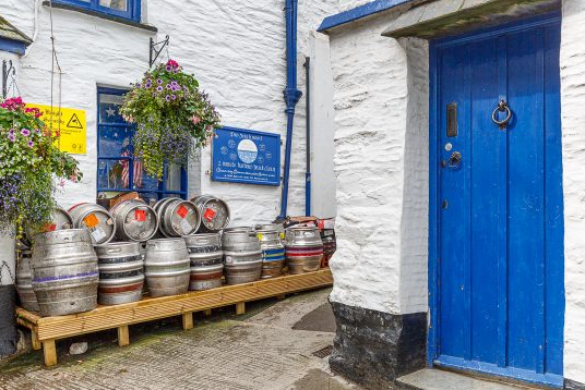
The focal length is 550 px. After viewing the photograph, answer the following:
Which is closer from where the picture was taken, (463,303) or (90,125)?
(463,303)

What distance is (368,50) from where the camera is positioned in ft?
12.3

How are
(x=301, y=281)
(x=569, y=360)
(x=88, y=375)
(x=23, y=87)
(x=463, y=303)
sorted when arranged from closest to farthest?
(x=569, y=360) < (x=463, y=303) < (x=88, y=375) < (x=23, y=87) < (x=301, y=281)

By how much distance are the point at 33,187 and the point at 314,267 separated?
11.1 feet

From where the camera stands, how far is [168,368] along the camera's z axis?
14.0 feet

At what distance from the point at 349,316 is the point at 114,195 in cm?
339

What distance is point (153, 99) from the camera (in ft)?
18.2

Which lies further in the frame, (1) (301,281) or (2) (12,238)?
(1) (301,281)

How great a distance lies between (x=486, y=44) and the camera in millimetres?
3443

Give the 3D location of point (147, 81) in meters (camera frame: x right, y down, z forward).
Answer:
(-1.47, -1.16, 5.54)

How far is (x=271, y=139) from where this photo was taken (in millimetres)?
7441

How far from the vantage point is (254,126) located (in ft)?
23.9

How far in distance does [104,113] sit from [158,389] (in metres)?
3.39

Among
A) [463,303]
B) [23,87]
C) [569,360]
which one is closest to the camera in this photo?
[569,360]

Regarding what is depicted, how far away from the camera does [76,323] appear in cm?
442

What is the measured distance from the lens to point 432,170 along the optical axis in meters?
3.67

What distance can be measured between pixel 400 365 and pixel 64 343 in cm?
297

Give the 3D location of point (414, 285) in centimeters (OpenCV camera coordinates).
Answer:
(80, 60, 360)

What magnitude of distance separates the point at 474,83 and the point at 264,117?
424 cm

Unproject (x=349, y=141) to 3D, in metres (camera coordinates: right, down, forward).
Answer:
(0.40, -0.38, 3.85)

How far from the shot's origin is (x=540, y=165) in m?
3.16

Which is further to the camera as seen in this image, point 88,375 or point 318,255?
point 318,255

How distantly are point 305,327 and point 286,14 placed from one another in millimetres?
4579
